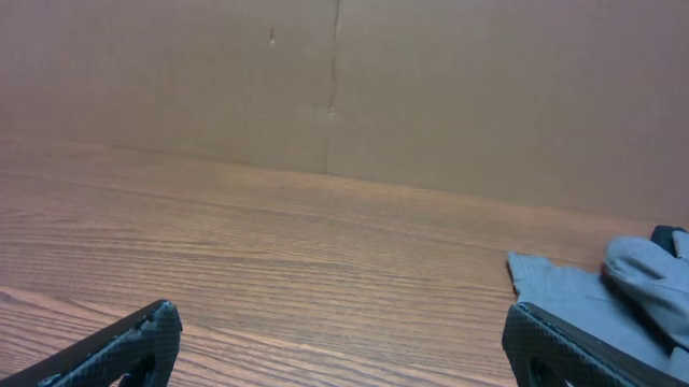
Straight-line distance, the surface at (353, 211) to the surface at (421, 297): 0.189 meters.
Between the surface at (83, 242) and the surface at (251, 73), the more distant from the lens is the surface at (251, 73).
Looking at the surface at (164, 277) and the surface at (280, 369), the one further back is the surface at (164, 277).
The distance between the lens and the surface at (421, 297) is 0.372 meters.
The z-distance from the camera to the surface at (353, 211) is 0.528 meters.
